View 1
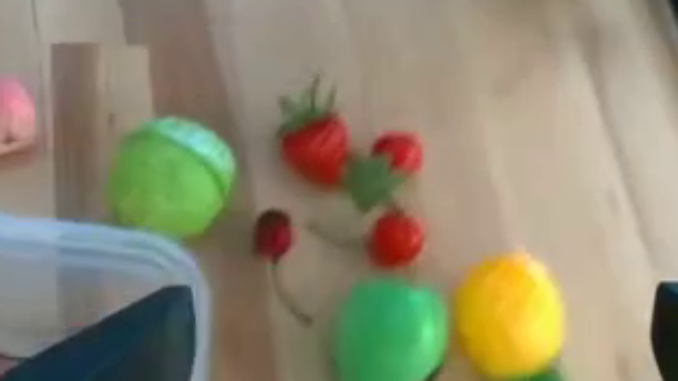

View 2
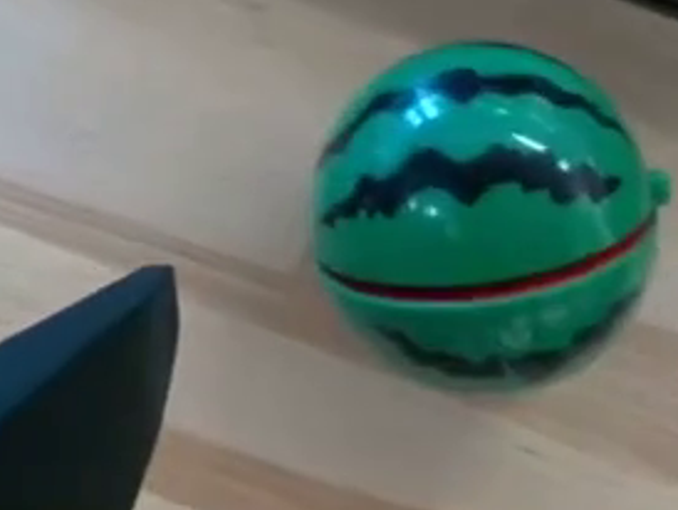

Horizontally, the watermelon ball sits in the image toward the right.
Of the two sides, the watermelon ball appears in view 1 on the left.
